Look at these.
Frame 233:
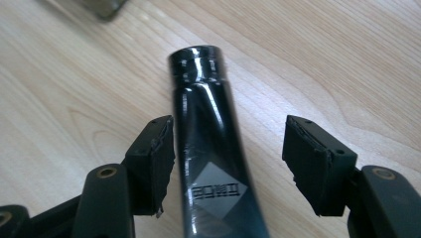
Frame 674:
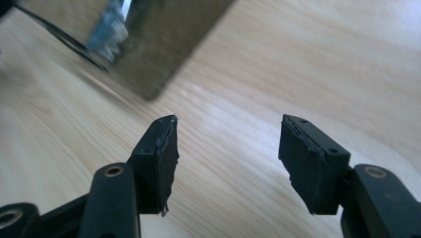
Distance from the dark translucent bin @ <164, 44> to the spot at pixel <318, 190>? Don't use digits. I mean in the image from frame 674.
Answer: one hundred sixty-five millimetres
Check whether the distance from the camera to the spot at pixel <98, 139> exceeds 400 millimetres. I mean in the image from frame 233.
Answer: no
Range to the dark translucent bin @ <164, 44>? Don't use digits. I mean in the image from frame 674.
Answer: one hundred eighty-eight millimetres
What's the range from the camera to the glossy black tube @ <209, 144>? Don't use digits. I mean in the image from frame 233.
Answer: one hundred thirty-four millimetres
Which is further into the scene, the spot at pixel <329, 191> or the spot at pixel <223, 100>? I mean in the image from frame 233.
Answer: the spot at pixel <223, 100>
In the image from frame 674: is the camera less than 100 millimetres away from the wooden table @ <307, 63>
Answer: no
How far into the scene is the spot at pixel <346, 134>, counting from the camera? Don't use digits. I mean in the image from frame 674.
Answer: one hundred forty-six millimetres
